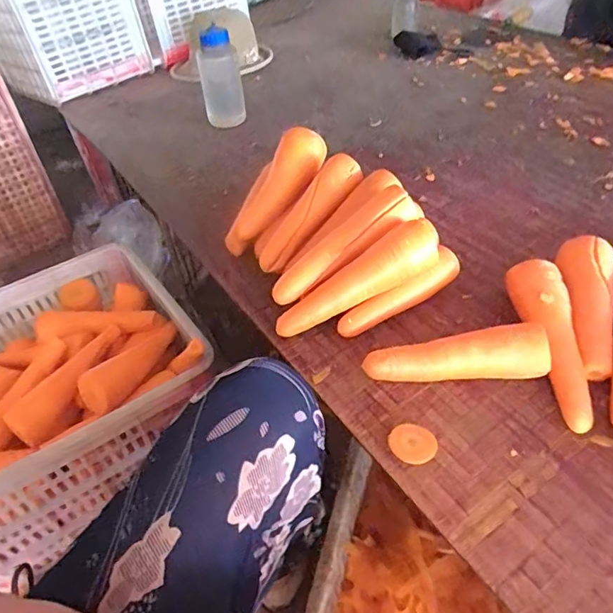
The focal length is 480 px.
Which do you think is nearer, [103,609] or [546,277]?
[103,609]

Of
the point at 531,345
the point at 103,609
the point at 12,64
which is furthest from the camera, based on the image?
the point at 12,64

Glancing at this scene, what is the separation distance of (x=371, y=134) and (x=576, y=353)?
60.5 centimetres

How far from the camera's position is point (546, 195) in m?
0.753

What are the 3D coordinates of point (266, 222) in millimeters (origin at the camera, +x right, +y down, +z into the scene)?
(-56, -117, 672)

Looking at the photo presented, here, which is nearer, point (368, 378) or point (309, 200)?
point (368, 378)

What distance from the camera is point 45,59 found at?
3.819 feet

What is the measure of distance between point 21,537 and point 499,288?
2.331ft

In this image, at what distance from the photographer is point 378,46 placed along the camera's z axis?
1383mm

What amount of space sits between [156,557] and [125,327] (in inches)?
18.36

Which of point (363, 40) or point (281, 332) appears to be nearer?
point (281, 332)

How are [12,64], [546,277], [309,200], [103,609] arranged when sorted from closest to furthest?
1. [103,609]
2. [546,277]
3. [309,200]
4. [12,64]

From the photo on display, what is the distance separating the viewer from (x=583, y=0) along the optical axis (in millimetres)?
1242

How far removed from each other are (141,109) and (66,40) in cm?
24.4

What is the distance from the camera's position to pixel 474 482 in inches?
17.22

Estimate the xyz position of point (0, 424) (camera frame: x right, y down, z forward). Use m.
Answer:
(-0.417, 0.160, 0.643)

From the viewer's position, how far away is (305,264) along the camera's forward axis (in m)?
0.574

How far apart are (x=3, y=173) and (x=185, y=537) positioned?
1.149m

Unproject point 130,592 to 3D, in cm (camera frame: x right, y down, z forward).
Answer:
(-12.3, 20.0, 33.1)

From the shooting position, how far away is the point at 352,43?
1368 mm

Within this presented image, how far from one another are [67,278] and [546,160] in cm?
83.5

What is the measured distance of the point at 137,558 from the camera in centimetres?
33.8

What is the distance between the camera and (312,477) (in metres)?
0.412
